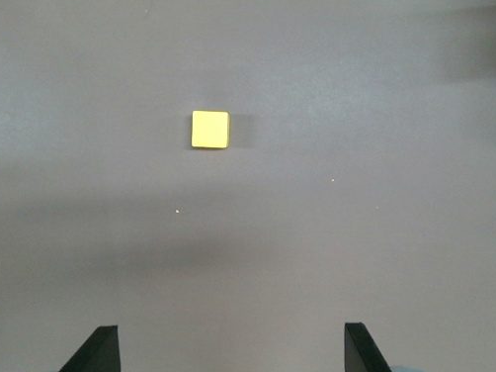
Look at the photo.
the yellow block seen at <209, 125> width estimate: 5 centimeters.
